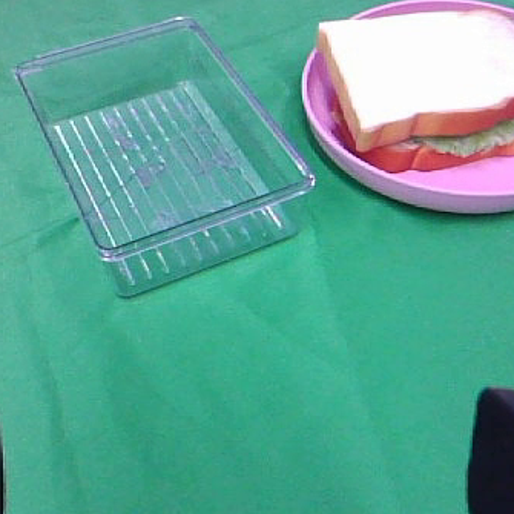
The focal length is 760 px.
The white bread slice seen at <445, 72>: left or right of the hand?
right

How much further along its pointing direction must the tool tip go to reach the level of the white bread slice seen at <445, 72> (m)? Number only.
0.392

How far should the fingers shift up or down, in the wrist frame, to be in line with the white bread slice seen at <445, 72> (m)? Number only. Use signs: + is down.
-0.004

